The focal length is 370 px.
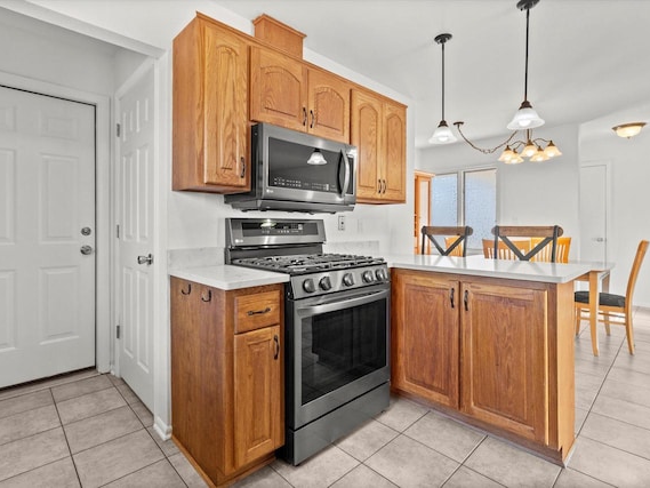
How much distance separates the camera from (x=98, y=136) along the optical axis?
2.77 meters

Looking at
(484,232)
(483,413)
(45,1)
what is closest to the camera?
(45,1)

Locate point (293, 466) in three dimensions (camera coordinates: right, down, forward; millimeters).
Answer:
(-148, 1037, 1736)

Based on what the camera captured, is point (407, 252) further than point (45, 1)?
Yes

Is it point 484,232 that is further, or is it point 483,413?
point 484,232

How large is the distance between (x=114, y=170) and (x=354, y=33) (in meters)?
1.97

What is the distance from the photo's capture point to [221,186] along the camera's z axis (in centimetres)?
190

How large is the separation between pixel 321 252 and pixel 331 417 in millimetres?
1161

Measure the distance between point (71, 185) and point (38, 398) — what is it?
56.9 inches

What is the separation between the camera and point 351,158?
2451 mm

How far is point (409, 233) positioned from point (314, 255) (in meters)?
1.44

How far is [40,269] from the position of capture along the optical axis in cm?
260

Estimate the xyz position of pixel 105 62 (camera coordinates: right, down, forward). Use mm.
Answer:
(-1623, -1344, 2765)

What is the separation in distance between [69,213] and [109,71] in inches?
43.0

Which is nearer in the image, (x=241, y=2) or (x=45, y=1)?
(x=45, y=1)

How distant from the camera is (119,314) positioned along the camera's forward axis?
2.68 meters

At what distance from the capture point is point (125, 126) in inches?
101

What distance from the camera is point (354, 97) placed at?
2.60 m

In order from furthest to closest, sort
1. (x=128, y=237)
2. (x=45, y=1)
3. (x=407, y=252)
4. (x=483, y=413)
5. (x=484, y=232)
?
(x=484, y=232), (x=407, y=252), (x=128, y=237), (x=483, y=413), (x=45, y=1)

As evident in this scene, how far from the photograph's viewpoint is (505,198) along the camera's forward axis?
18.2ft

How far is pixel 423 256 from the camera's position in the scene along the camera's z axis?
2.76 m

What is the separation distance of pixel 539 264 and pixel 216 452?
195cm

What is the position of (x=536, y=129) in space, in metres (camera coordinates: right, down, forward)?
(2.94, -1.59, 5.18)
